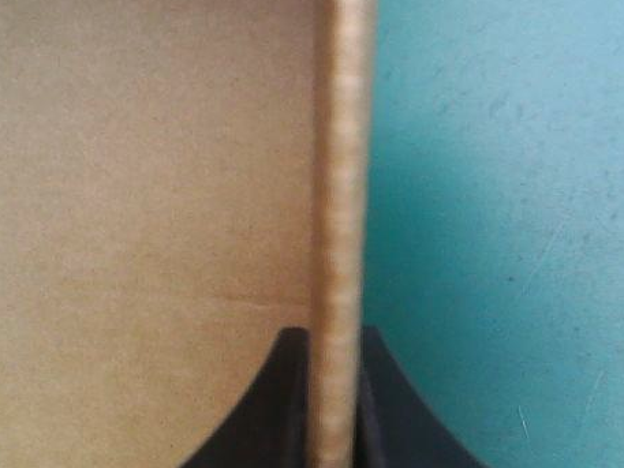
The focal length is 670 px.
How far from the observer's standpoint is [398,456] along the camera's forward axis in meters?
0.080

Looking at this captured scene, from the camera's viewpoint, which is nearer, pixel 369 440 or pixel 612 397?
pixel 369 440

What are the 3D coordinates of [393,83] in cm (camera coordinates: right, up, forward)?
(3.6, 6.6, 29.5)

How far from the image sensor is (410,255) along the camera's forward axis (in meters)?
0.288

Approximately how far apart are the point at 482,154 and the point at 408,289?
65mm

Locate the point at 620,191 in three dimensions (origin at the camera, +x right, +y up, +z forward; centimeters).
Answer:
(12.3, 1.7, 26.8)

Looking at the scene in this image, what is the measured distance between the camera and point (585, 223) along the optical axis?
271mm

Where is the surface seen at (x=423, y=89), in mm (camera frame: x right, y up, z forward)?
(49, 63, 291)

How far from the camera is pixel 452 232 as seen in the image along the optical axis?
0.933 ft

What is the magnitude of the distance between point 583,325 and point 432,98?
112 mm

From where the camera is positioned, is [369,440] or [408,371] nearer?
[369,440]

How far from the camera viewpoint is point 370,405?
92mm

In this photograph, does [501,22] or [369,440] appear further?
[501,22]

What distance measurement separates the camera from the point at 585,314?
0.883 feet

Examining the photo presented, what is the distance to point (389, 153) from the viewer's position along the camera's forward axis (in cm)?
29.3

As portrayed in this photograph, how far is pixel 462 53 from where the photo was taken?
28.8 centimetres

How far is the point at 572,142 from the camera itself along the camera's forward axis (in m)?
0.274

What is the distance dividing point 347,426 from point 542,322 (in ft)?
0.671

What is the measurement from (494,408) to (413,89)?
0.138 meters

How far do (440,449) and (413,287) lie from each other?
0.207m
